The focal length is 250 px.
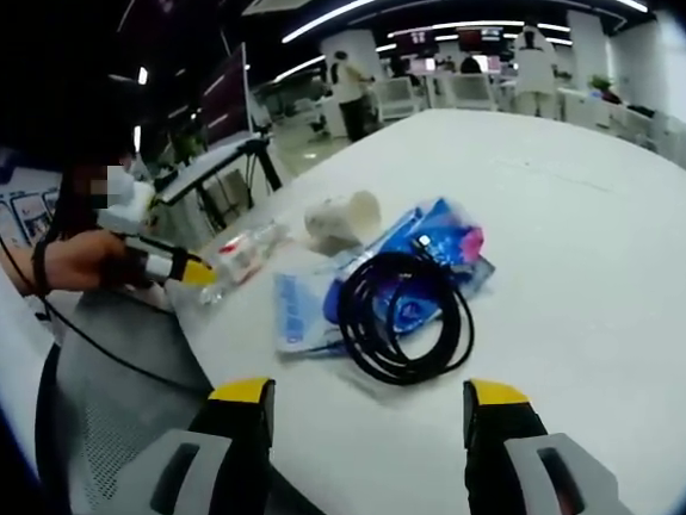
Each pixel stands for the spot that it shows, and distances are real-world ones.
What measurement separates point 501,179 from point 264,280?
41.5 centimetres

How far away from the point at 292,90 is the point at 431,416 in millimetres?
4964

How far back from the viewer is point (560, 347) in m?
0.143

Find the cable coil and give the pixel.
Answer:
[405, 314]

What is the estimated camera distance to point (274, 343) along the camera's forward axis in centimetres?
24.7

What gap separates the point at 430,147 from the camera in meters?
0.551

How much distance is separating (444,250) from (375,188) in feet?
0.817

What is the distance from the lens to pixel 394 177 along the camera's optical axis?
1.519 ft

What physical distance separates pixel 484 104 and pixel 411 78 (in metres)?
0.887

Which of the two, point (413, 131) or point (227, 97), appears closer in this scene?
point (227, 97)

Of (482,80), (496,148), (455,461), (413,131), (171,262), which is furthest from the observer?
(482,80)

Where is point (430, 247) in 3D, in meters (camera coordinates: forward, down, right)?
(0.224, -0.010, 0.080)

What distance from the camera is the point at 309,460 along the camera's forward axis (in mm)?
147

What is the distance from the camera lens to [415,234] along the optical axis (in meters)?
0.243

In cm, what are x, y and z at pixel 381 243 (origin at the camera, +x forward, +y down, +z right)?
(28.2, -1.5, 4.3)

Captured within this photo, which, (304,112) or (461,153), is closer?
(461,153)

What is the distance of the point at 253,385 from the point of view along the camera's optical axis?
0.092m

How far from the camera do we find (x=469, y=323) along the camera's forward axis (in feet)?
0.613
